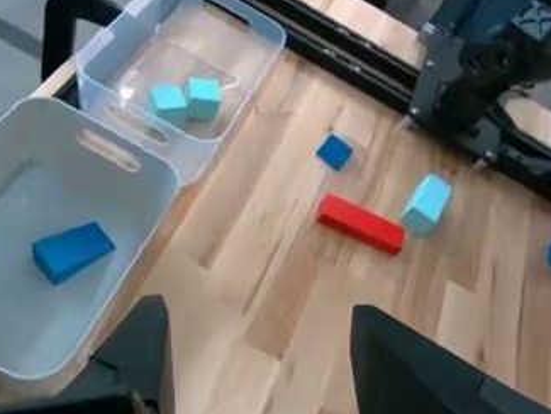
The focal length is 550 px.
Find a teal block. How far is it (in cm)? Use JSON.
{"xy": [424, 209], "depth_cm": 56.9}
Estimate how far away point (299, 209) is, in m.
0.552
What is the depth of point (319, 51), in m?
0.667
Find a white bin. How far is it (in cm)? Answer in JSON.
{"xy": [46, 175], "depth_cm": 47.1}
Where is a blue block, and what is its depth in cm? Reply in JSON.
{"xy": [66, 251], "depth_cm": 42.7}
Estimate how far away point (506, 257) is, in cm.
61.4
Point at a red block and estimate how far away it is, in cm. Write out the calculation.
Pixel: (341, 214)
Endpoints: (319, 205), (403, 243)
Size in pixels = √((403 - 319)² + (243 - 205)²) = 92 px
Physical size ≈ 9.4 cm
Distance = focal length × physical size / size in pixels = 550 × 9.4 / 92 = 56.2 cm
